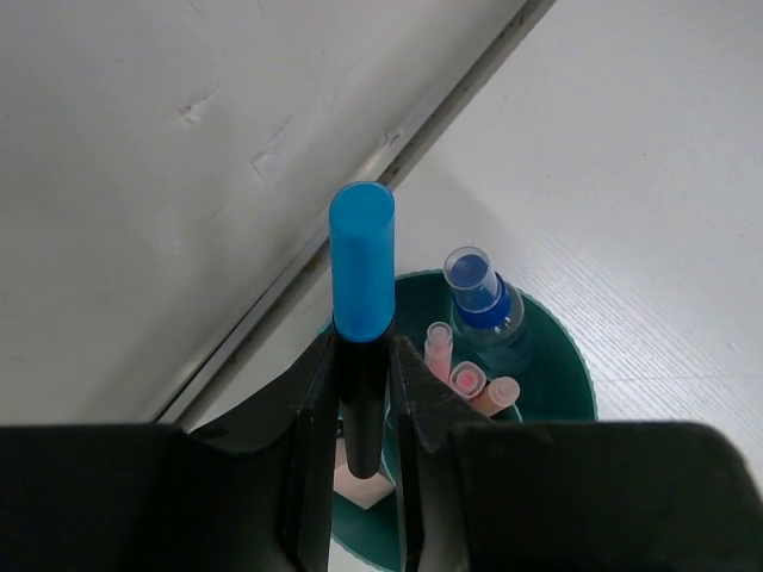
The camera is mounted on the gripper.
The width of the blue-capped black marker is 0.014 metres.
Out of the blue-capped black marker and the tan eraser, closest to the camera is the blue-capped black marker.
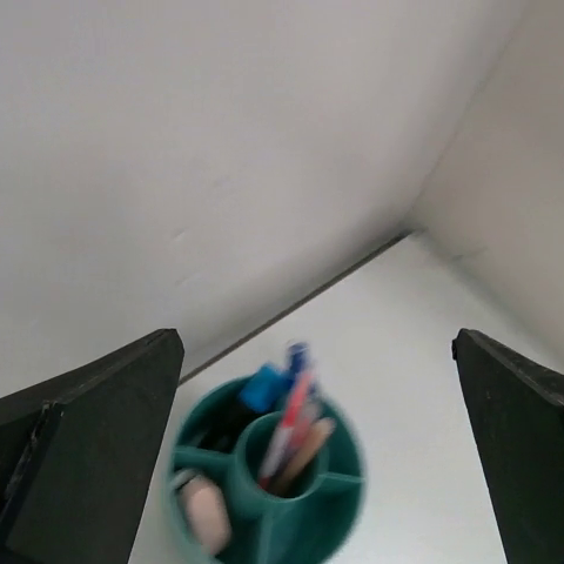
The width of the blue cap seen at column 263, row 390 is 0.036 metres.
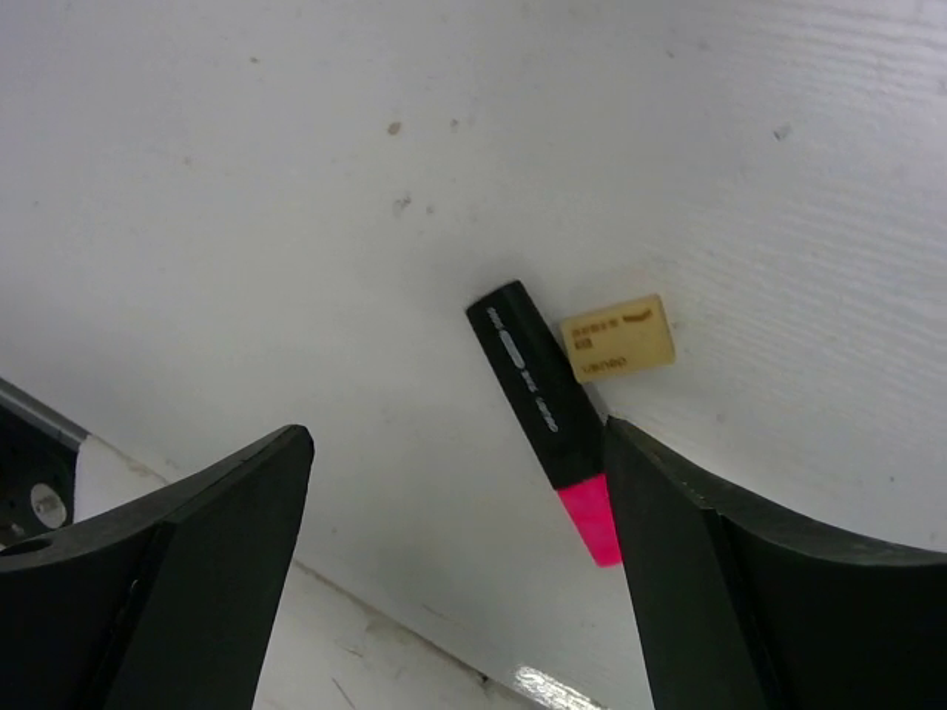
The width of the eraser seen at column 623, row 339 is 0.022 metres.
